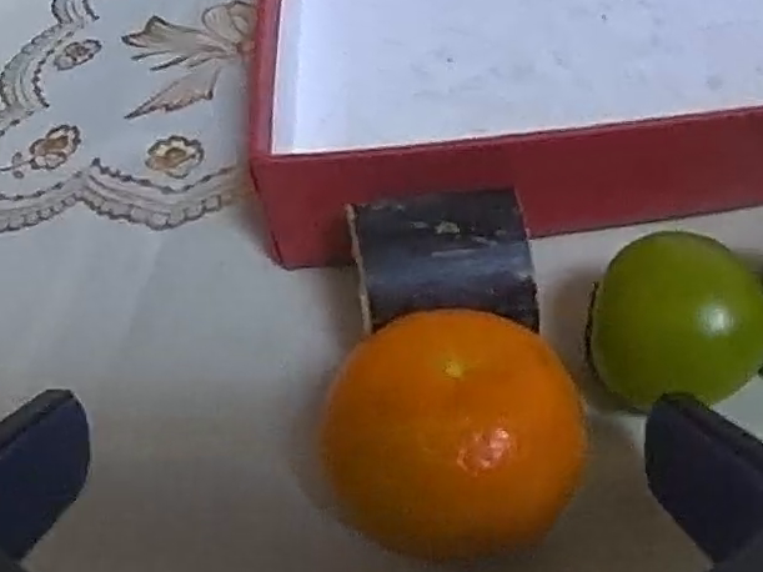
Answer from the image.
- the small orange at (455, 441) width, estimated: 0.043 metres
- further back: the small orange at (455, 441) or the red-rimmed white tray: the red-rimmed white tray
